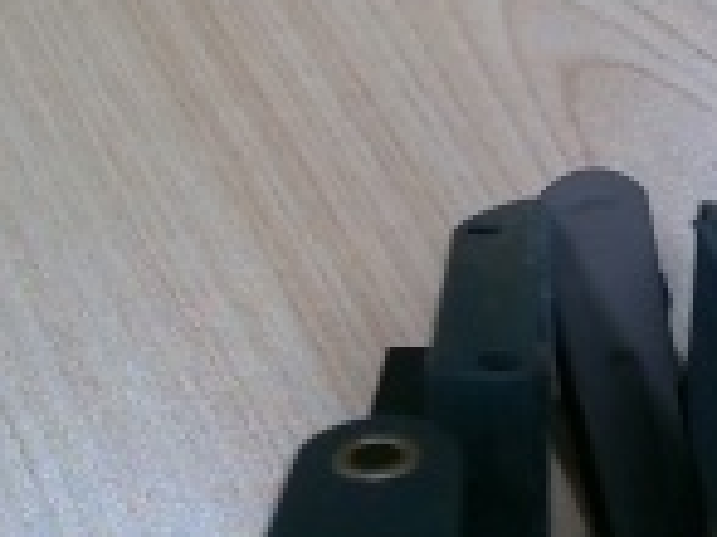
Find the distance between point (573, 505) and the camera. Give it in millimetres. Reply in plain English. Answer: Its depth is about 90 mm.
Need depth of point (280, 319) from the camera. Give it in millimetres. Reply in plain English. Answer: 122 mm, roughly.
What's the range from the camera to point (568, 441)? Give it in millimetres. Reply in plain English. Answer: 93 mm from the camera.
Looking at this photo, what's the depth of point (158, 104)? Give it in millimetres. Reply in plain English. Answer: Somewhere near 142 mm.
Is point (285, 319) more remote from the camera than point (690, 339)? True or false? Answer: True.
